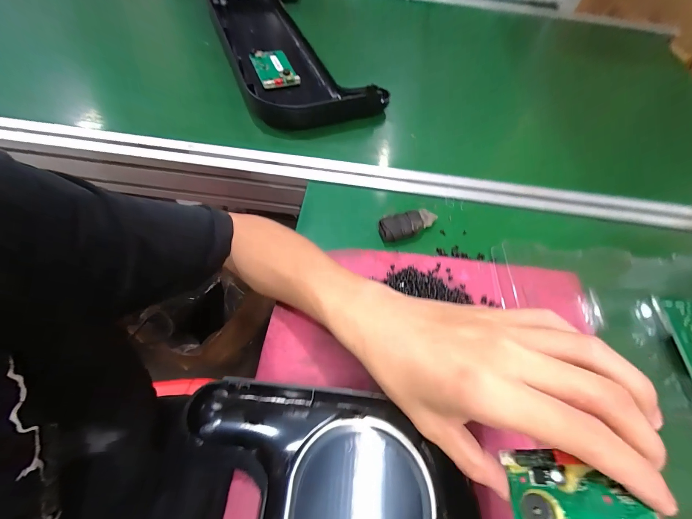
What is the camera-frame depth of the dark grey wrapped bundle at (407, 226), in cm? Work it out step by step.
Edges: (378, 231), (437, 218)
Real span across the view: about 7.1 cm
Span in pixels = sqrt((437 - 378)^2 + (231 - 218)^2) = 60 px
Focal length: about 300 px
Depth = focal length * real span / span in pixels = 300 * 7.1 / 60 = 35.5 cm
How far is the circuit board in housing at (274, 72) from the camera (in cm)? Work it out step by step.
Edges: (249, 54), (300, 84)
Real span across the view: about 10.5 cm
Span in pixels = sqrt((300 - 249)^2 + (84 - 54)^2) = 59 px
Depth = focal length * real span / span in pixels = 300 * 10.5 / 59 = 53.4 cm
